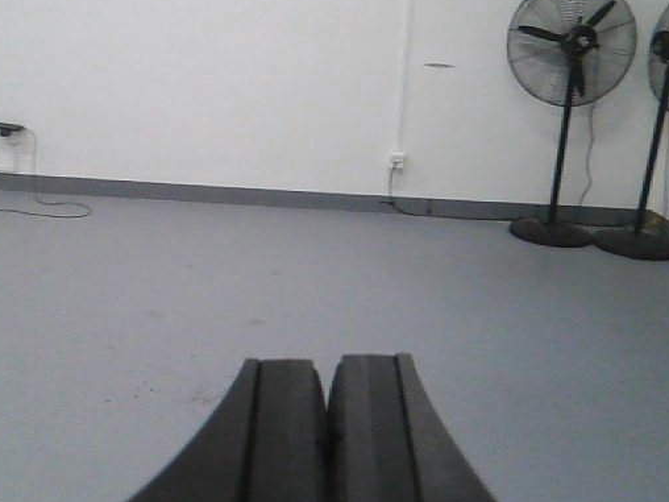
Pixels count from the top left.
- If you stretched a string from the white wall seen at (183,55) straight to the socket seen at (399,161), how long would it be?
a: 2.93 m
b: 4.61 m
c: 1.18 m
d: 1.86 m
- c: 1.18 m
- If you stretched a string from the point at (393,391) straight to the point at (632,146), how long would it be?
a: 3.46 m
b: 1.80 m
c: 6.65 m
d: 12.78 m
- a: 3.46 m
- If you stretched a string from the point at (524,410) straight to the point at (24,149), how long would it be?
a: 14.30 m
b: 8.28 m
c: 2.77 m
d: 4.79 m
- c: 2.77 m
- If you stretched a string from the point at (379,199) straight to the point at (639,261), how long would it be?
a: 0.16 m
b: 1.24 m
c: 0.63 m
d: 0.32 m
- b: 1.24 m
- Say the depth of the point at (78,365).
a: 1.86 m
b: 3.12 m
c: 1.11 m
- a: 1.86 m
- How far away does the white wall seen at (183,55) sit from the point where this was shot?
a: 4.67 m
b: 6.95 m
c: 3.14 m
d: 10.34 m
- c: 3.14 m
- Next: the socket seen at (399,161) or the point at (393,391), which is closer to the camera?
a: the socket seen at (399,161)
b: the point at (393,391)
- b: the point at (393,391)
